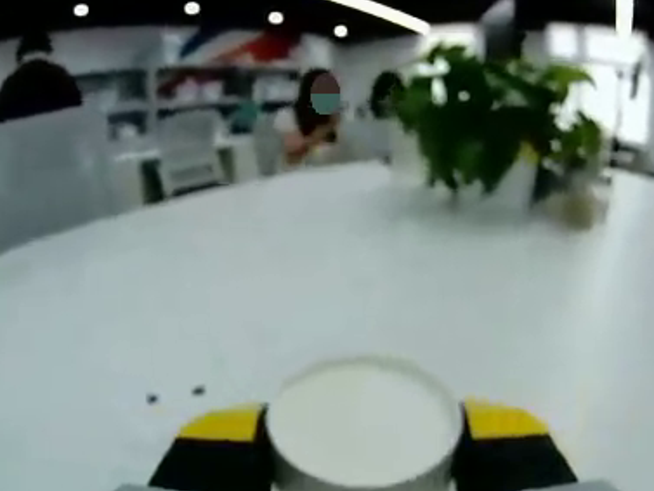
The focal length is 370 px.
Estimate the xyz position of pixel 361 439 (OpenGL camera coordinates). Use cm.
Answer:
(0.8, -4.9, -8.3)

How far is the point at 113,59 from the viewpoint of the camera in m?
3.802

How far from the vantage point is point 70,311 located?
1.063 feet

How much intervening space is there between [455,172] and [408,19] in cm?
564.7

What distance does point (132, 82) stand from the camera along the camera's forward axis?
4028 mm

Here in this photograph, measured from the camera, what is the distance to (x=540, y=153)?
52.5 cm

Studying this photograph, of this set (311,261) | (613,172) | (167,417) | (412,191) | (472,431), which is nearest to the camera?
(472,431)

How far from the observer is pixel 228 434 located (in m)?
0.088

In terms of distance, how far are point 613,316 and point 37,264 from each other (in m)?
0.765

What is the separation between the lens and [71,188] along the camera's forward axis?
648 millimetres

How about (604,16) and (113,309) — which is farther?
(604,16)

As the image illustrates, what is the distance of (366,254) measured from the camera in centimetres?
45.5

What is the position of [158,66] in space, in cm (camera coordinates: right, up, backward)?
(-228.7, 238.2, -418.1)

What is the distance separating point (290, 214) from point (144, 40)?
499.0cm

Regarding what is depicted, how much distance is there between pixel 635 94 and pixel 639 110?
2691 millimetres

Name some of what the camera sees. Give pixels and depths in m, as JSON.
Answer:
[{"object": "white paper cup", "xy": [363, 474], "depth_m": 0.074}, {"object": "potted green plant", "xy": [495, 120], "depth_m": 0.477}]

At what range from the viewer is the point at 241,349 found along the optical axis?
0.273 metres

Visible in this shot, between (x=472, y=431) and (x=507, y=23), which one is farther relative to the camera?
(x=507, y=23)
